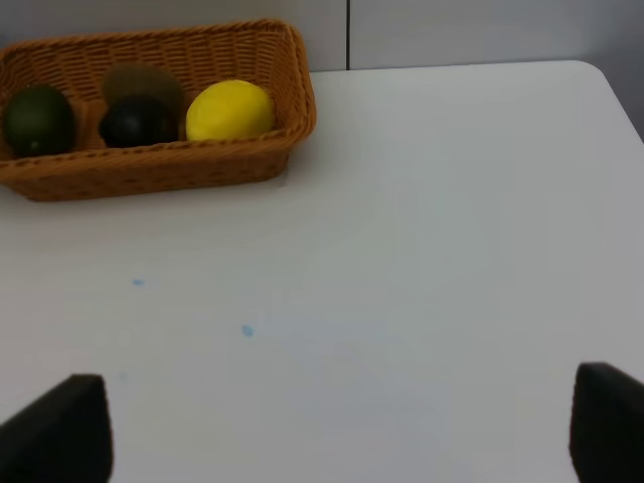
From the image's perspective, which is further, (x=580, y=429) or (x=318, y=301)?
(x=318, y=301)

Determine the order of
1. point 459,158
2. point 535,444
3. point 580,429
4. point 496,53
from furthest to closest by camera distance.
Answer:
point 496,53 → point 459,158 → point 535,444 → point 580,429

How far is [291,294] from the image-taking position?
1.546 ft

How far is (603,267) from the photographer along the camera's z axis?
18.74 inches

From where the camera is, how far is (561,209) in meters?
0.520

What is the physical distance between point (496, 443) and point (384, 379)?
3.19 inches

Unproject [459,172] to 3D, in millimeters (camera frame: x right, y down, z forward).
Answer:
(127, -67, 557)

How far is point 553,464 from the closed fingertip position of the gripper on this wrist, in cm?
30.8

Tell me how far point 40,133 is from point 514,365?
0.427 metres

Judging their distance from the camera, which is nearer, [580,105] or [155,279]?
[155,279]

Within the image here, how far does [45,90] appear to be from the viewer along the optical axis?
547 mm

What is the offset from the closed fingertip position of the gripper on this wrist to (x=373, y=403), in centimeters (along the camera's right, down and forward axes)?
(3.1, 7.5, 28.7)

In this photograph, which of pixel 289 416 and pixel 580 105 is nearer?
pixel 289 416

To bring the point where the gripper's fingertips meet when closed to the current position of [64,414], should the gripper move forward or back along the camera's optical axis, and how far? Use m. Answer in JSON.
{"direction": "back", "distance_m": 0.020}

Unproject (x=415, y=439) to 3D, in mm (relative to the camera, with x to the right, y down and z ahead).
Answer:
(60, 123, 389)

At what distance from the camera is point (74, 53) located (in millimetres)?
608

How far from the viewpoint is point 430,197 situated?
0.537 m

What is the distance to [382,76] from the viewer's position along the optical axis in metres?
0.669

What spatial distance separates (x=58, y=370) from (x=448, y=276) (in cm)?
29.6

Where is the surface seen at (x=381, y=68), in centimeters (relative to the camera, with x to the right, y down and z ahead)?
(6.8, -19.7, 67.6)

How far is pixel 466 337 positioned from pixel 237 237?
0.670 ft

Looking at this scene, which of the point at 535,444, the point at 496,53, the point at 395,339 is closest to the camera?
the point at 535,444

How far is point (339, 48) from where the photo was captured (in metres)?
0.655

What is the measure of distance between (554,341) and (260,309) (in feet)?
0.706

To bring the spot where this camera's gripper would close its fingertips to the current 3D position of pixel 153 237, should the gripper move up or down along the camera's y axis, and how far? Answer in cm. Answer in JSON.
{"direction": "up", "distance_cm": 3.7}

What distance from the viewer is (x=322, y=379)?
16.55 inches

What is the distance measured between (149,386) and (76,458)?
333 mm
